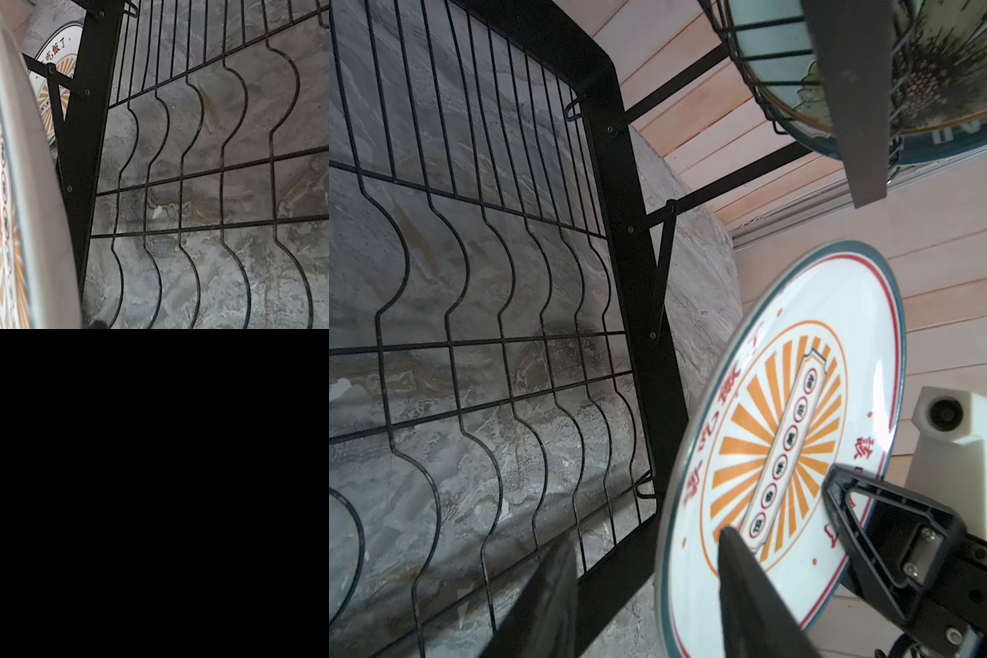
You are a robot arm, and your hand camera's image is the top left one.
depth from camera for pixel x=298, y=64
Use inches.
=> 11.9 in
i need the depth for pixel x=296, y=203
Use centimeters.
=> 27.5 cm
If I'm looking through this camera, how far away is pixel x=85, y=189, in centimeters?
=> 36.2 cm
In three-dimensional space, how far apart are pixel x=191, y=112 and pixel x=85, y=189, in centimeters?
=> 11.6 cm
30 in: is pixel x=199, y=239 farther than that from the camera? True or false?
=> false
